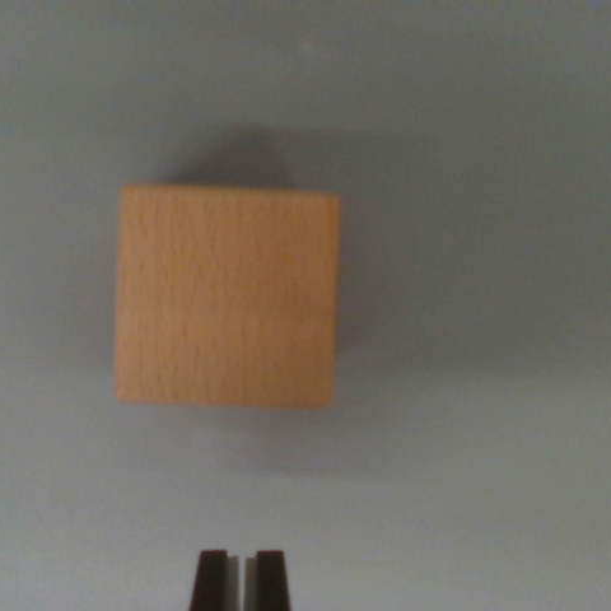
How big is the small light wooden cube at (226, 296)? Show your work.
Physical span ≈ 4.4 cm
Edges: (117, 293), (335, 299)
Span in pixels = √((335 − 117)² + (299 − 293)²) = 218 px
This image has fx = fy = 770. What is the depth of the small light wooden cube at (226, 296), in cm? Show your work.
Depth = focal length × physical span / span in pixels = 770 × 4.4 / 218 = 15.5 cm
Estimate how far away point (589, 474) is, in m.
0.206
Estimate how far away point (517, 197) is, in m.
0.199
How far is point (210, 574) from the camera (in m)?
0.134
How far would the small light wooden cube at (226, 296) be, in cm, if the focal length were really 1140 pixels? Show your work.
Depth = focal length × physical span / span in pixels = 1140 × 4.4 / 218 = 23.0 cm
